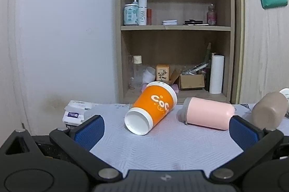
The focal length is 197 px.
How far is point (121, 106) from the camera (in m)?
0.538
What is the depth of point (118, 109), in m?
0.523
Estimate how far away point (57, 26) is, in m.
1.108
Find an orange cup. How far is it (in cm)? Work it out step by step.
Pixel: (152, 111)
Endpoints: (137, 98), (162, 118)
Size in pixels = √((162 - 137)² + (118 - 98)²) = 32 px
True size ≈ 7.0 cm
Depth = focal length · true size / size in pixels = 197 · 7.0 / 32 = 43.1 cm
